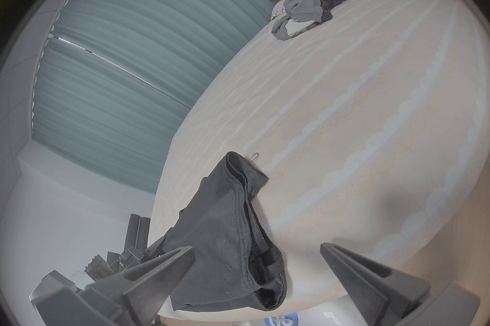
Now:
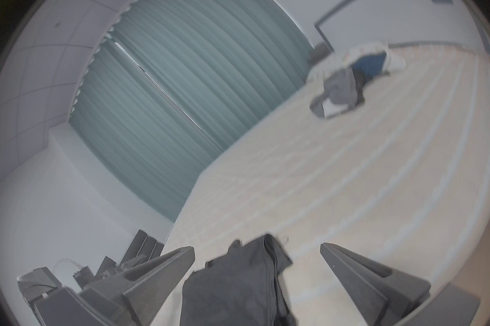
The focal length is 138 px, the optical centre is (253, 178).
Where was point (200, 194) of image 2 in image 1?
[174, 155]
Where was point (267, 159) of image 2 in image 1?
[232, 93]
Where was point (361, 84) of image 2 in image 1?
[327, 5]
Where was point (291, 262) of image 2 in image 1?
[266, 178]
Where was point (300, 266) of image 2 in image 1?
[277, 180]
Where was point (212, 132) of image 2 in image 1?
[176, 92]
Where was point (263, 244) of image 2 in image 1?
[225, 165]
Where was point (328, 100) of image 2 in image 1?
[290, 20]
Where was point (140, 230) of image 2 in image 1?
[132, 215]
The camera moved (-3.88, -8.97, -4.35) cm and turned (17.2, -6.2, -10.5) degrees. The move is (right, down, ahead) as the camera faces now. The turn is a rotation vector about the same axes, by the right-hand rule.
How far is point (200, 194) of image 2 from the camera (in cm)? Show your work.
Match in image 1: (174, 155)
Lens distortion: too large to triangulate
Depth by eye ≈ 93.1 cm
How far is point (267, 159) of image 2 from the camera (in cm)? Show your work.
Match in image 1: (232, 93)
Lens distortion: too large to triangulate
Depth by eye ≈ 57.2 cm
